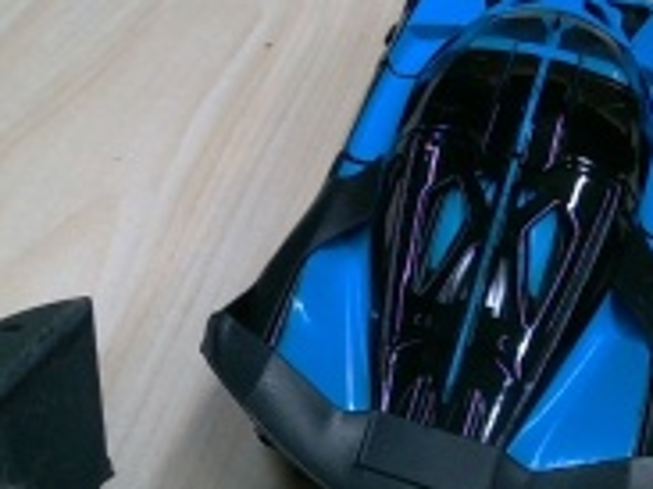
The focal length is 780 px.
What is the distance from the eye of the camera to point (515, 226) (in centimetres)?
12.1

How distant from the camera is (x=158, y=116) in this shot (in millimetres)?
185

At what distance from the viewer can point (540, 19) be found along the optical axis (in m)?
0.146

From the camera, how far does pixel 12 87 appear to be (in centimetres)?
19.2

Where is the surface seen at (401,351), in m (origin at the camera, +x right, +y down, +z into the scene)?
(0.011, 0.015, 0.110)

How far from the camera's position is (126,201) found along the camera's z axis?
0.552 ft

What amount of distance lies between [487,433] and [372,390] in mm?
16

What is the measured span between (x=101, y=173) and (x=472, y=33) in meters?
0.085

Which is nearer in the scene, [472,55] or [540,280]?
[540,280]

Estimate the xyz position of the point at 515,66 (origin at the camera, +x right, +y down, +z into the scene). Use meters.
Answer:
(0.034, -0.032, 0.140)

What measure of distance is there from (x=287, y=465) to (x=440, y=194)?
0.172ft

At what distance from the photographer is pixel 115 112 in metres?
0.186

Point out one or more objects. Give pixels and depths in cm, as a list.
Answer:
- hard toy car (501, 248): 11.9 cm

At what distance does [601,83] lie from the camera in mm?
138

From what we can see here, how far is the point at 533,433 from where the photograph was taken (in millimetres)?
101

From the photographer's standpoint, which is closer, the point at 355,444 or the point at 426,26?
the point at 355,444

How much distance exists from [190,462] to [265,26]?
0.120 metres
